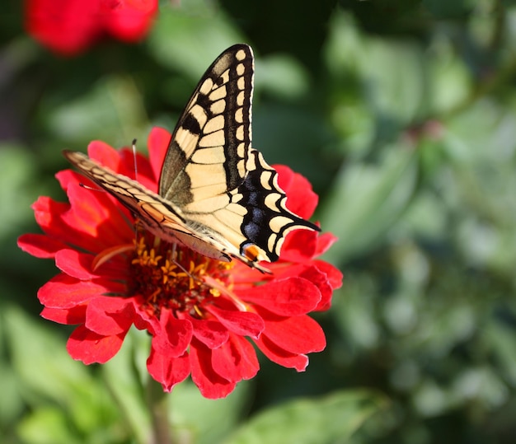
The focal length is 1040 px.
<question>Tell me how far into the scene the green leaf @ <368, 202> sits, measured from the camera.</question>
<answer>approximately 0.32 metres</answer>
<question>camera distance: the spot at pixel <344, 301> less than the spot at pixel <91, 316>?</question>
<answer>nope</answer>
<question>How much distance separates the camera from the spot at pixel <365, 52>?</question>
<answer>approximately 0.33 metres</answer>
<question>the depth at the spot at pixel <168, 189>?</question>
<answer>approximately 0.23 metres</answer>
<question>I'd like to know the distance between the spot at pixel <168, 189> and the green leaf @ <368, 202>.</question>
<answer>approximately 0.10 metres</answer>
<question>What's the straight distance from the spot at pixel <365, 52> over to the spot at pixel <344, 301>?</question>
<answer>approximately 0.08 metres</answer>
